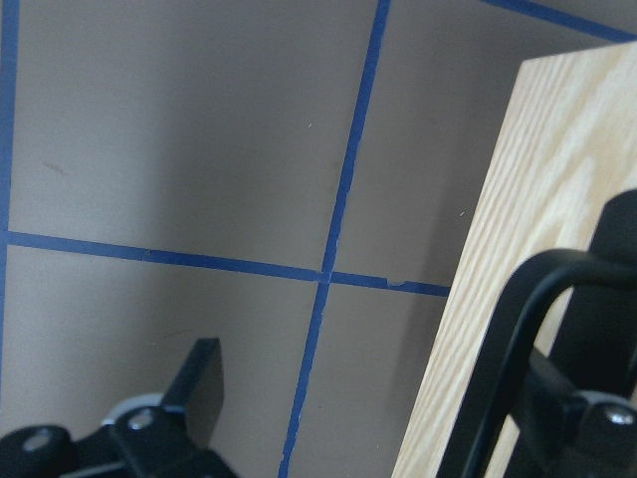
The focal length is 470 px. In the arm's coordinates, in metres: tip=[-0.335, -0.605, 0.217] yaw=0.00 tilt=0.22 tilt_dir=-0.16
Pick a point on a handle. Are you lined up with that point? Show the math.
Handle: pixel (513, 340)
Spot straight below the gripper: (287, 222)
Gap right in the image ≈ 0.030 m
Gap up in the image ≈ 0.020 m (measured in the arm's xy plane; from this camera angle, the point appears below the landing spot)
Image right, in the arm's axes = (cos(yaw), sin(yaw)) = (cos(0.00), sin(0.00)) = (1.000, 0.000)
Image up, in the arm's axes = (-sin(yaw), cos(yaw)) = (0.000, 1.000)
Move = gap right * image right + gap up * image up = 0.030 * (1.000, 0.000) + 0.020 * (0.000, 1.000) = (0.030, 0.020) m
Target = tip + move = (-0.335, -0.605) + (0.030, 0.020) = (-0.305, -0.585) m
Length of the move = sqrt(0.030^2 + 0.020^2) = 0.036 m
Lined up (within 0.02 m)? 0.036 >= 0.02, so no
